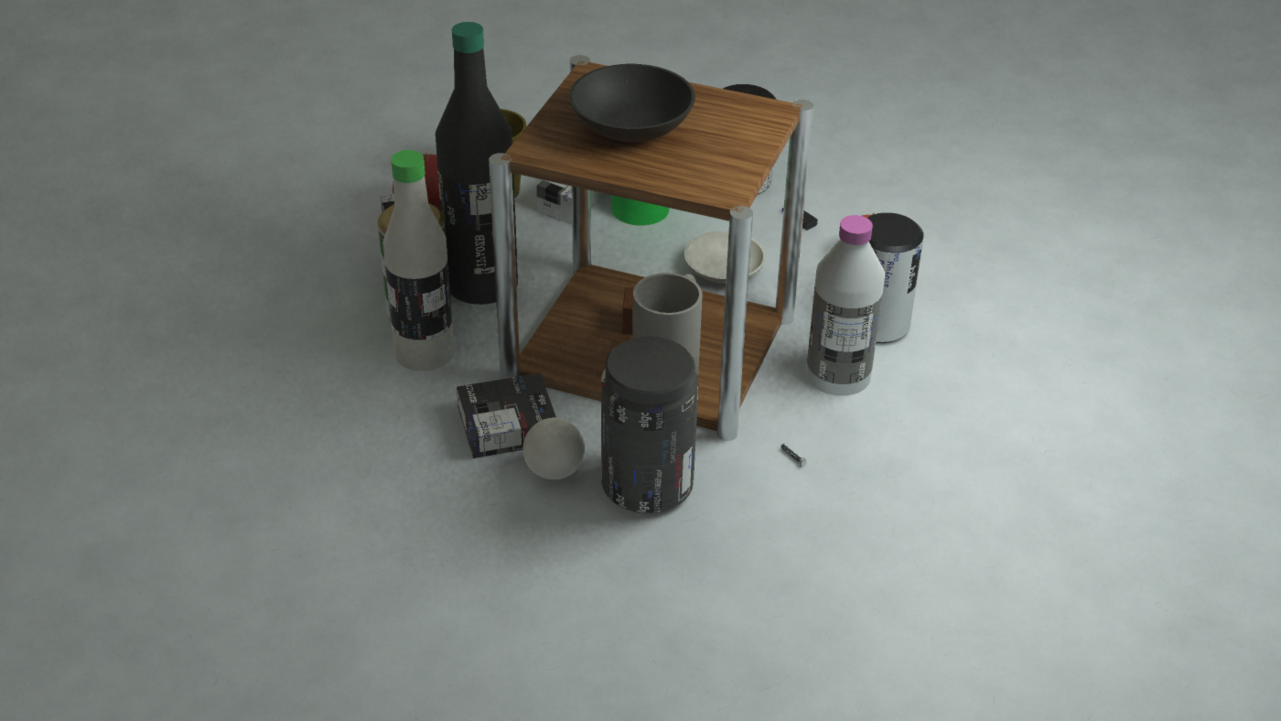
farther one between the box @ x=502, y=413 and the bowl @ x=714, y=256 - The bowl.
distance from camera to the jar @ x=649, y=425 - 143 cm.
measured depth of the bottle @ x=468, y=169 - 163 cm.
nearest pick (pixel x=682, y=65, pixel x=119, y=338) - Pixel x=119, y=338.
